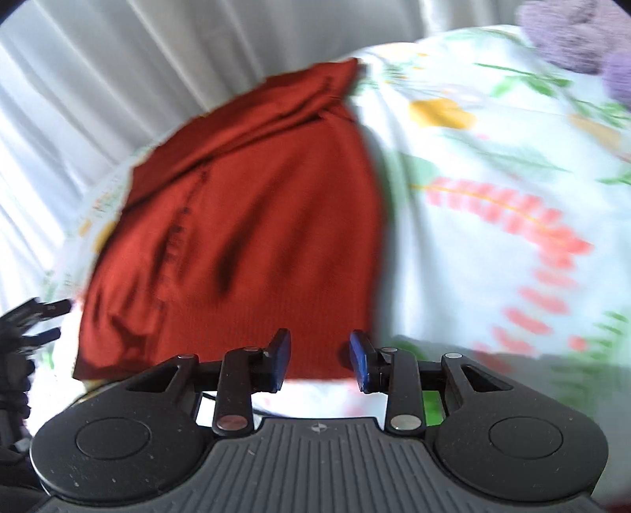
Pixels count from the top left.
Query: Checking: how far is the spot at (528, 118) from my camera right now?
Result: Measured from the camera, the spot at (528, 118) is 19.4 cm away.
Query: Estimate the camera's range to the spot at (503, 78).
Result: The camera sees the spot at (503, 78) at a depth of 22.9 cm.
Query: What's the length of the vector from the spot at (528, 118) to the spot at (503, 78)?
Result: The real-world distance between the spot at (528, 118) and the spot at (503, 78) is approximately 8.5 cm.
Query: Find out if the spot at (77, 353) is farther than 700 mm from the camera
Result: No.
